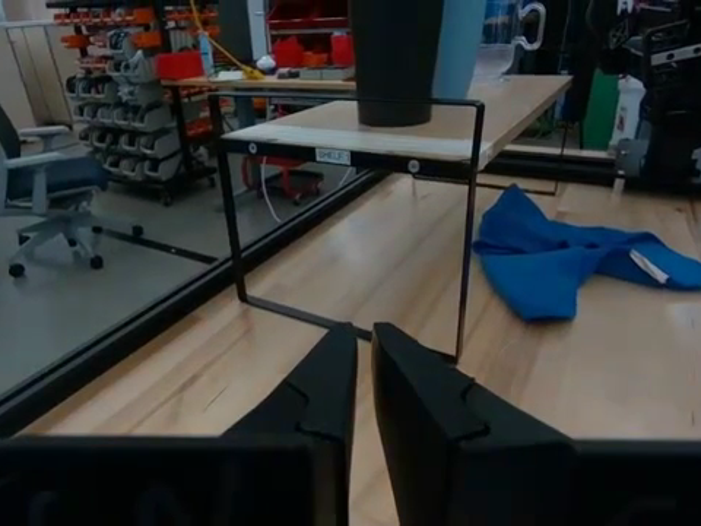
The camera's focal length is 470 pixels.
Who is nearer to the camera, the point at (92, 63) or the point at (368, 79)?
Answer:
the point at (368, 79)
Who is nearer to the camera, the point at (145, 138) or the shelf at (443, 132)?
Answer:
the shelf at (443, 132)
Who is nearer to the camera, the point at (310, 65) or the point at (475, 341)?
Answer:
the point at (475, 341)
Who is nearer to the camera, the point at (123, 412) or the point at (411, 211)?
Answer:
the point at (123, 412)
